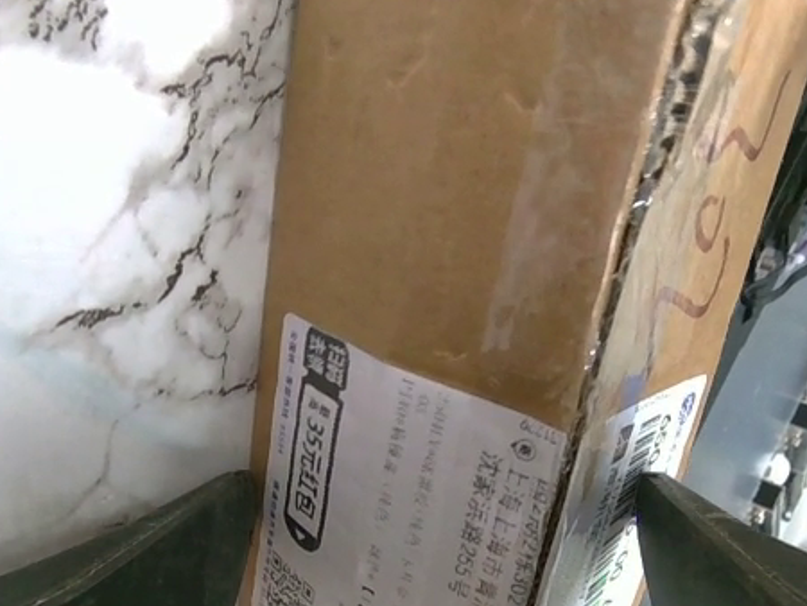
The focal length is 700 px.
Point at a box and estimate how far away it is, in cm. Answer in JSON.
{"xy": [531, 146], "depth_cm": 9.9}
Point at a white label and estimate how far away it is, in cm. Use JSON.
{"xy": [413, 486], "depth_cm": 12.0}
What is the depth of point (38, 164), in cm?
9.8
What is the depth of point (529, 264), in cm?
10.2
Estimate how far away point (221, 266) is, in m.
0.129
